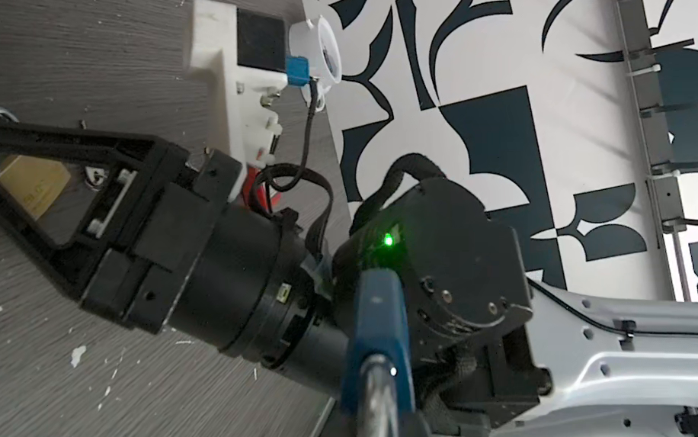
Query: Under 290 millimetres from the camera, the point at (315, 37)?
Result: nope
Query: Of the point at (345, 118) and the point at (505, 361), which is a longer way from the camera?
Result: the point at (345, 118)
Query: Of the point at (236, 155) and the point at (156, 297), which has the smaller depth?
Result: the point at (156, 297)
